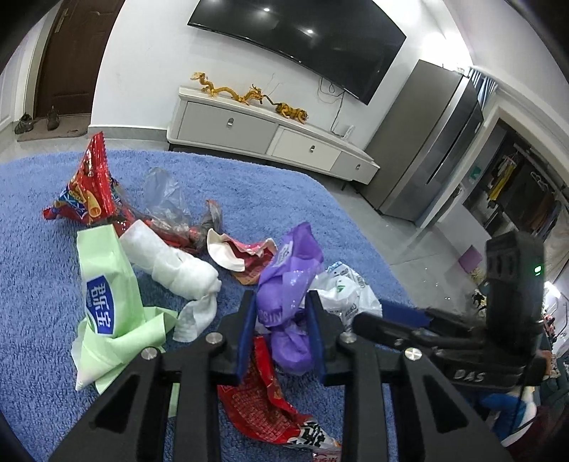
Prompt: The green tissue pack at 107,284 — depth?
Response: ~69mm

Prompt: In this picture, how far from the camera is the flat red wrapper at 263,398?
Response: ~102mm

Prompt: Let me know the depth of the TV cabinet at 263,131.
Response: ~1231mm

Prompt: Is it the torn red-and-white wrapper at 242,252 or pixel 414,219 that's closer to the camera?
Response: The torn red-and-white wrapper at 242,252

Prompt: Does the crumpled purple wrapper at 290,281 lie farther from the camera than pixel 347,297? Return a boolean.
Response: False

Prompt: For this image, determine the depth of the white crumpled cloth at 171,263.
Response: ~119mm

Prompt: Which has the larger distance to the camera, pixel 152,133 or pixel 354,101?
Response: Pixel 354,101

